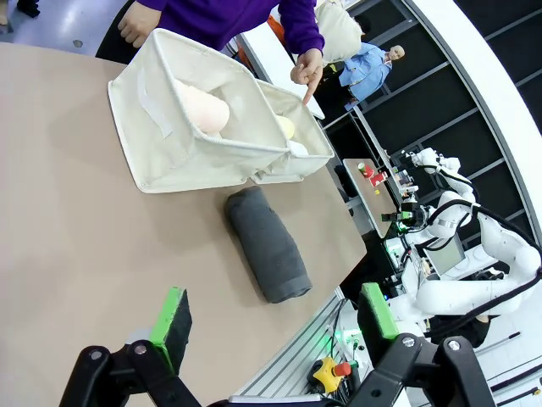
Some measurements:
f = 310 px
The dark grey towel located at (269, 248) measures 8.3 cm across.
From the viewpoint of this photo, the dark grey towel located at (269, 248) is 50.7 cm away.
